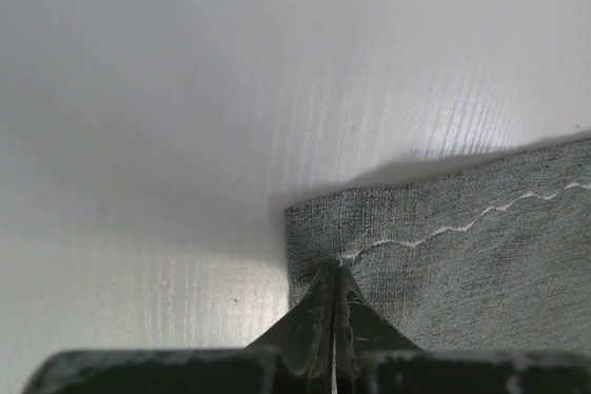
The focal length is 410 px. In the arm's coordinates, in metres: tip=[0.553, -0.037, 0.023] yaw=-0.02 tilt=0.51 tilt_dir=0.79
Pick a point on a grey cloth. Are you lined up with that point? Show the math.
Grey cloth: pixel (537, 250)
Where the gripper would land: (330, 270)
Gap right in the picture ≈ 0.098 m
Gap up in the picture ≈ -0.013 m, after correcting for the viewing angle (in raw pixels, the point is above the landing spot)
Picture right, in the arm's axes = (cos(yaw), sin(yaw)) = (cos(-0.02), sin(-0.02)) = (1.000, -0.020)
Picture up, in the arm's axes = (-sin(yaw), cos(yaw)) = (0.020, 1.000)
Move = gap right × picture right + gap up × picture up = 0.098 × (1.000, -0.020) + (-0.013) × (0.020, 1.000) = (0.098, -0.015) m
Goal = tip + move = (0.553, -0.037) + (0.098, -0.015) = (0.651, -0.052) m
Length of the move = √(0.098² + (-0.015)²) = 0.099 m
Lined up (within 0.02 m)? 0.099 ≥ 0.02, so no
